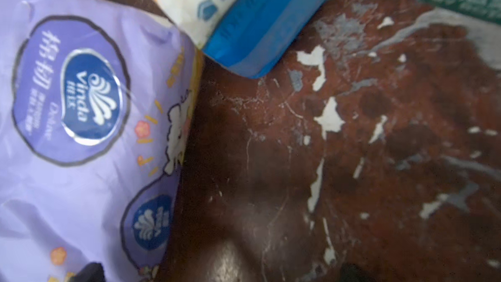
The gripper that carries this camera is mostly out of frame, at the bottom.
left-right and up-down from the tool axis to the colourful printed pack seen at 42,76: 6.1 centimetres left; 5.5 centimetres up
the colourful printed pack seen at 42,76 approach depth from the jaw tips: 2.8 centimetres
